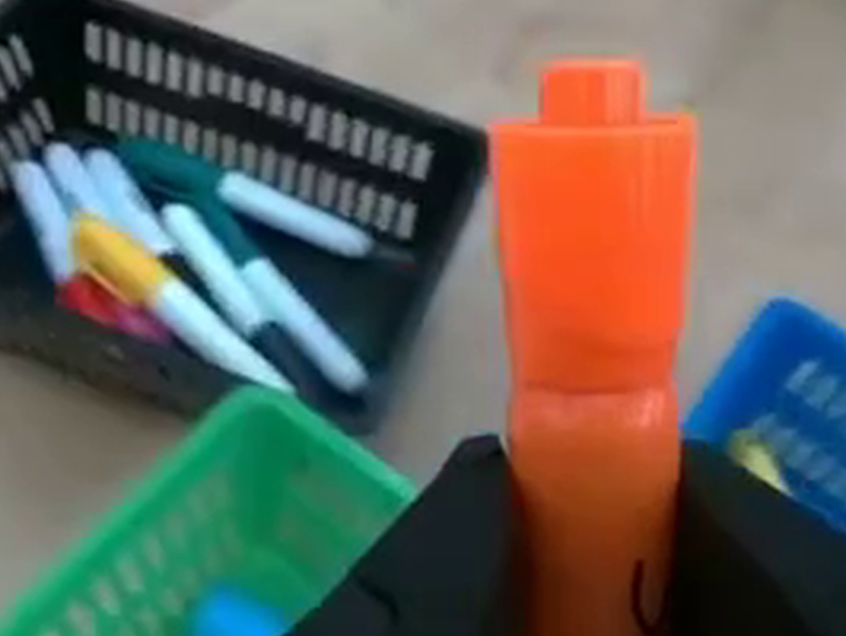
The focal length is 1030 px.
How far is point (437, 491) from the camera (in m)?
0.093
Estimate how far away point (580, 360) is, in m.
0.093
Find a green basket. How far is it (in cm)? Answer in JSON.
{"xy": [265, 507], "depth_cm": 26.6}
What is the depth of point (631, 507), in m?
0.092
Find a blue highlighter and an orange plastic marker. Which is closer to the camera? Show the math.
Blue highlighter: pixel (236, 624), depth ≈ 25.7 cm
Orange plastic marker: pixel (589, 163), depth ≈ 8.8 cm
Depths: 8.8 < 25.7
Answer: orange plastic marker
